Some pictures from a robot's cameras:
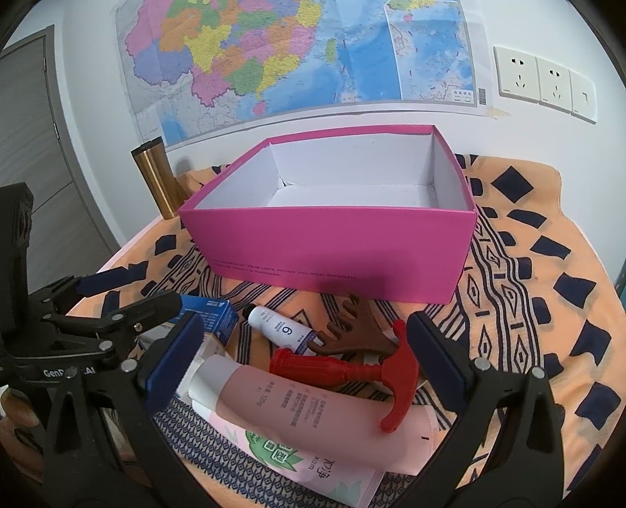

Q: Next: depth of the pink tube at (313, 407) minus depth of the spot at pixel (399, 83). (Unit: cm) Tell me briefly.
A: Around -18.1 centimeters, I think.
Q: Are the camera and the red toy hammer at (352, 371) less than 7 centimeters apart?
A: no
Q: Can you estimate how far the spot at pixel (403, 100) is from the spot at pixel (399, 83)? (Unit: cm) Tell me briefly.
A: approx 3.1 centimeters
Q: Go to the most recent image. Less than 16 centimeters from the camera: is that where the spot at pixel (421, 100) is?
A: no
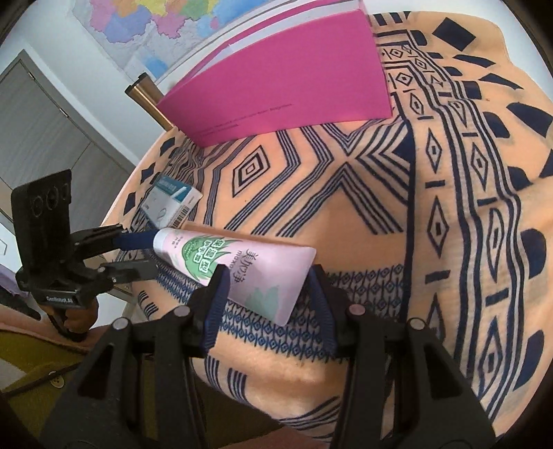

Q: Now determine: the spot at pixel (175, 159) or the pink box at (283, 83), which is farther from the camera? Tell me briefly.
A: The spot at pixel (175, 159) is the more distant one.
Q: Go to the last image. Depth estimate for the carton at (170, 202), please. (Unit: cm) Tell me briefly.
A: I'd say 23.5 centimeters.
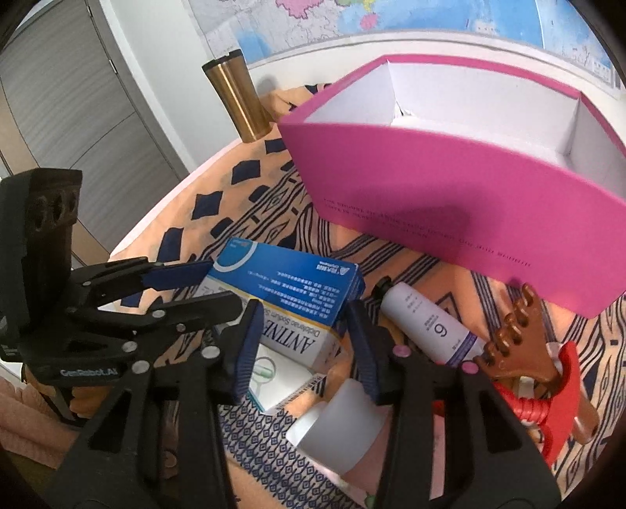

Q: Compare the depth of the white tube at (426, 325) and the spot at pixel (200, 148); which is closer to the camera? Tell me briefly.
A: Closer: the white tube at (426, 325)
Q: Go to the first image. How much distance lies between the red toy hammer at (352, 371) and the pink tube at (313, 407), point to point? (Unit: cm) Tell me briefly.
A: approx 3.8 centimeters
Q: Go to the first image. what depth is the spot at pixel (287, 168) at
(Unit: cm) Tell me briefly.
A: Roughly 43.1 centimeters from the viewpoint.
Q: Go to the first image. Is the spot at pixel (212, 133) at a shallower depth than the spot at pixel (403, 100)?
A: no
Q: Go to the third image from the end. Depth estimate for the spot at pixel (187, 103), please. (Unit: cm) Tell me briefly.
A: That's 47.2 centimeters.
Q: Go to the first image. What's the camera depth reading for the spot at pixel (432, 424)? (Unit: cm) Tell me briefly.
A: About 11.1 centimeters from the camera.
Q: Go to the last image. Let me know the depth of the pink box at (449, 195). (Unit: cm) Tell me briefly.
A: 11.7 centimeters, roughly.
